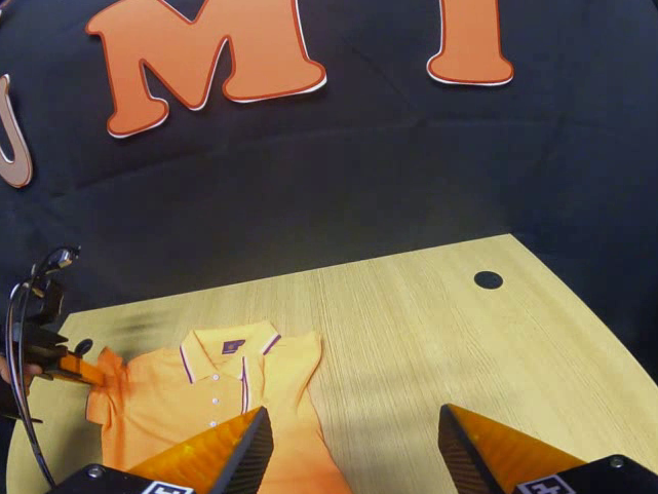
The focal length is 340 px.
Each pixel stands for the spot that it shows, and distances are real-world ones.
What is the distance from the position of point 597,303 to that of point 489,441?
929 mm

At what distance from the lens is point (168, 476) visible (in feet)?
0.241

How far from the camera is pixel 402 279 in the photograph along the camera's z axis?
23.00 inches

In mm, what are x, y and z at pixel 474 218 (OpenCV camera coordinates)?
(290, -70, 611)

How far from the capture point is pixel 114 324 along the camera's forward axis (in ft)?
1.882

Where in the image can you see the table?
(426,329)

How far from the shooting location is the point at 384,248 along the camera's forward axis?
638 millimetres

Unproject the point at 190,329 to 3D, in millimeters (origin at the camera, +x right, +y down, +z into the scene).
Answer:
(-251, 161, 535)

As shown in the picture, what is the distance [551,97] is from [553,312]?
1.446 feet

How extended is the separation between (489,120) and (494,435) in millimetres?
545

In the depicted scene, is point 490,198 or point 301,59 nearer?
point 301,59

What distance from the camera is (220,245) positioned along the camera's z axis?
1.938 feet

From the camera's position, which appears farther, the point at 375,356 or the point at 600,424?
the point at 375,356

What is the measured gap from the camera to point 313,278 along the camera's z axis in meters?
0.629

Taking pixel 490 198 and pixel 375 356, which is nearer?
pixel 375 356

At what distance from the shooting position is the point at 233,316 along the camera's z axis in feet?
1.812

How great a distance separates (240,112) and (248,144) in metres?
0.060

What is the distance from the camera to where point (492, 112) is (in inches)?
18.34
